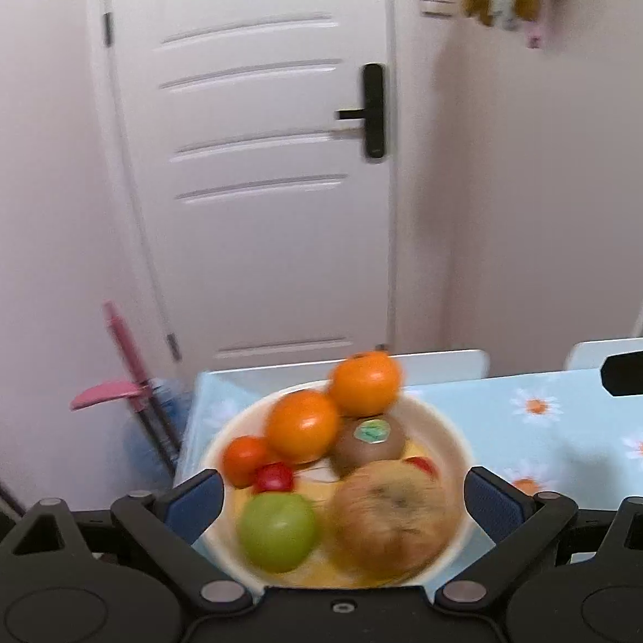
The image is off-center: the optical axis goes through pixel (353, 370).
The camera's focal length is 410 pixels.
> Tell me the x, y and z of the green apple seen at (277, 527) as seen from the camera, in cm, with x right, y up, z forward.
(-4.0, -8.7, 23.0)
